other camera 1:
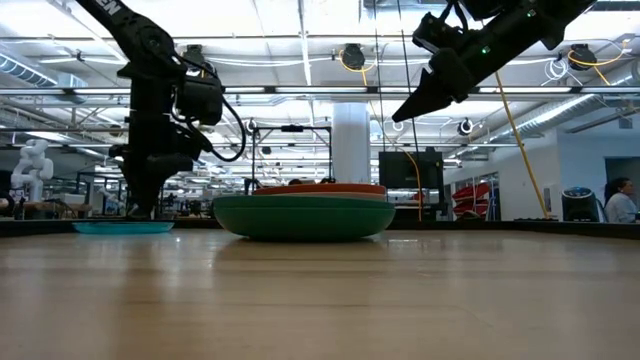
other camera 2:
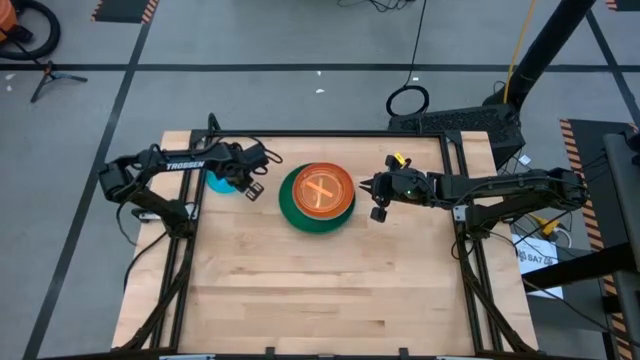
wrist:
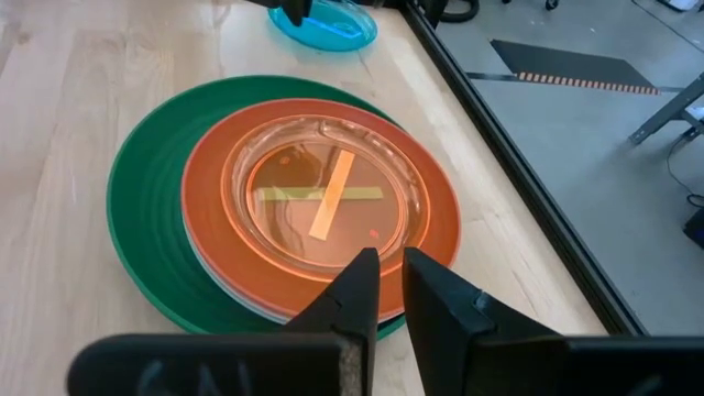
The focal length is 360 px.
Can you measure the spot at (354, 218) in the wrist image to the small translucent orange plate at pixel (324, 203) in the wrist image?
1.0 inches
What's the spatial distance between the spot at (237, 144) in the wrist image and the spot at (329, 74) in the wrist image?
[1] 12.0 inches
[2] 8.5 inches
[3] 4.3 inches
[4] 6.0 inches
[2] 8.5 inches
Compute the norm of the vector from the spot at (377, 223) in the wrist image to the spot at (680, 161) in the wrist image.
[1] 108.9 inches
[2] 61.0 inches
[1] 108.9 inches
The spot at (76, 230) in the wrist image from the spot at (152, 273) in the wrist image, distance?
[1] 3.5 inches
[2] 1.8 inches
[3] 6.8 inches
[1] 3.5 inches
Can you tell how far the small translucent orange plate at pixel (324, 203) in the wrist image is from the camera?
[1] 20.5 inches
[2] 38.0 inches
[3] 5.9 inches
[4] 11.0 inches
[4] 11.0 inches
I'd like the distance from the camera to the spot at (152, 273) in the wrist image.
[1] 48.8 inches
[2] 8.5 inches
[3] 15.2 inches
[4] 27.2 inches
[2] 8.5 inches
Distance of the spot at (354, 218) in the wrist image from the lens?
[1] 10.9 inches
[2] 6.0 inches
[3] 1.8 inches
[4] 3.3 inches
[1] 10.9 inches
